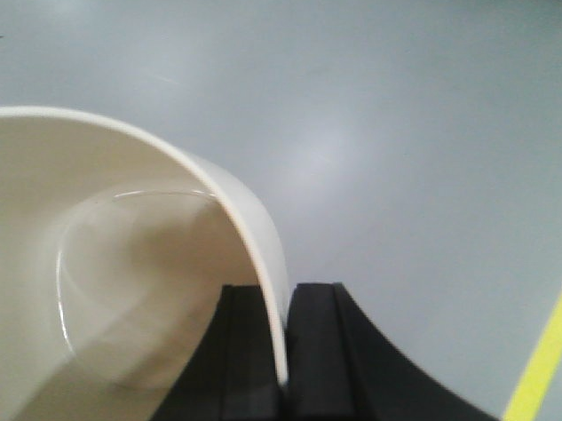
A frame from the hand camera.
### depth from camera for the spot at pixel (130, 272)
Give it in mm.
It's roughly 175 millimeters from the lens.

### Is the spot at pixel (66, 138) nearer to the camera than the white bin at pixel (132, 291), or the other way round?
The nearer one is the spot at pixel (66, 138).

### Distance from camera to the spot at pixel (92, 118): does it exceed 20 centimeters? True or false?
False

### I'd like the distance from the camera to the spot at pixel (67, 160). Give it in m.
About 0.143 meters.

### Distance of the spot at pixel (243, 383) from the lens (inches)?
Somewhere near 3.0 inches.

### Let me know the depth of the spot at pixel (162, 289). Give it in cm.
About 17.6 centimeters from the camera.

